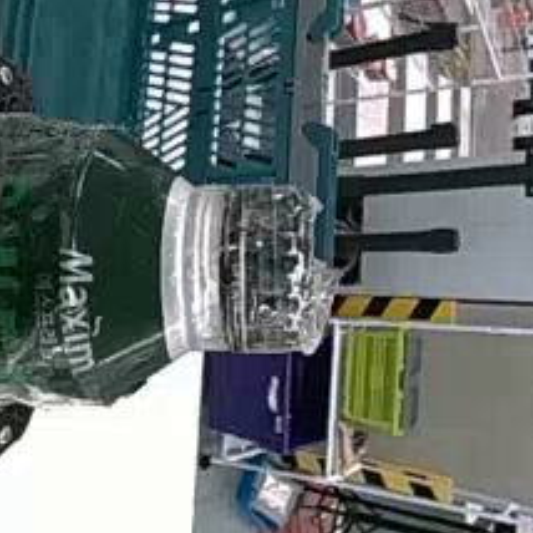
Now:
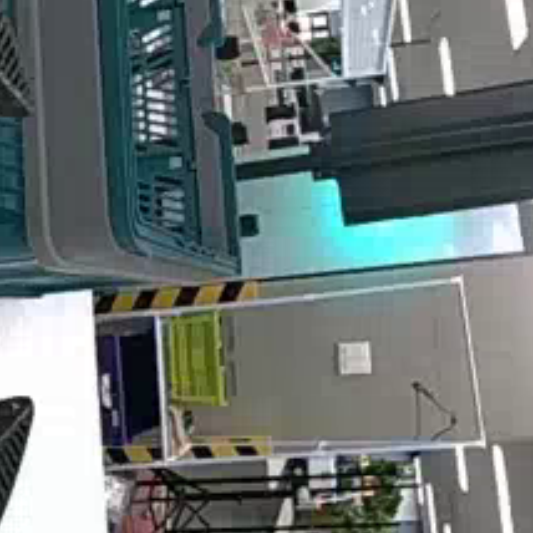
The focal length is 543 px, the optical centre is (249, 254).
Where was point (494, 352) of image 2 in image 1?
out of view
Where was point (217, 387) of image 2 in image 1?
[393, 413]
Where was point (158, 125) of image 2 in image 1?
[252, 138]
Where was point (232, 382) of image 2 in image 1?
[412, 410]
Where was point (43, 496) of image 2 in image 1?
[107, 526]
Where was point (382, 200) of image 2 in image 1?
out of view
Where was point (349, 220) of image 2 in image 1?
out of view
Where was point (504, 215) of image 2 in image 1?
out of view
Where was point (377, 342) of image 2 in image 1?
out of view
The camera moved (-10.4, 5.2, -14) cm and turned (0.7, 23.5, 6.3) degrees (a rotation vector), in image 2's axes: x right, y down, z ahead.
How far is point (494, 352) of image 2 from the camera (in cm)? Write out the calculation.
Same point in image 1: out of view, so can't triangulate
Depth by eye ≈ 204.2 cm
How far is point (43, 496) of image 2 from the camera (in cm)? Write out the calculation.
Same point in image 1: (107, 526)
Lens distortion: small
Without the rotation = (107, 526) rotated by (-0.7, -23.5, -6.3) degrees = (-137, 625)
Shift in x = -137 - 43 = -180 px
Pixels from centre = -137 - 249 = -386 px
Depth = (focal length · move right - pixels from centre · move ahead) / shift = (543 · (-10.4) - (-386) · (-14)) / (-180) = (-5647.2 - 5404) / (-180) = -11051.2 / (-180) = 61.4 cm
